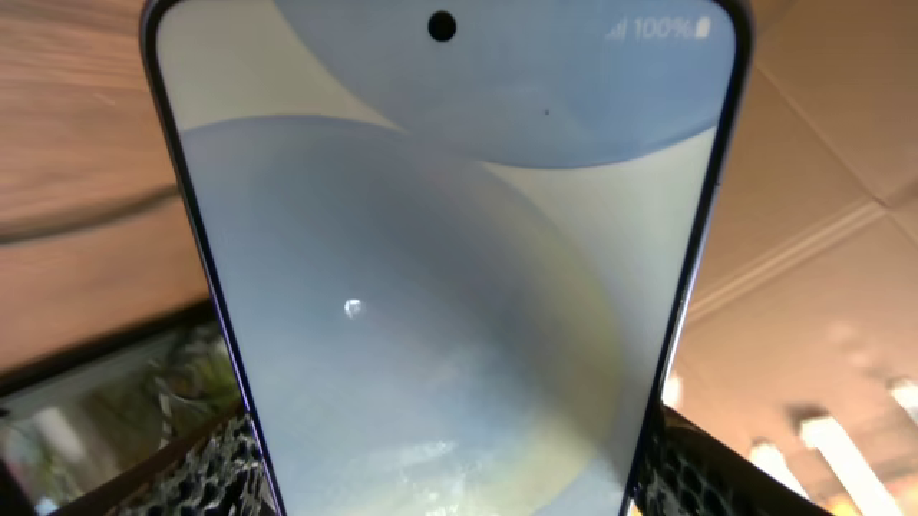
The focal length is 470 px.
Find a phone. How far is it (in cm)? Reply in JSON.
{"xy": [448, 155], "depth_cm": 6.3}
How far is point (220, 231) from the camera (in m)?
0.07
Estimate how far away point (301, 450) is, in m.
0.09
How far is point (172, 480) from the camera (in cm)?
6.3
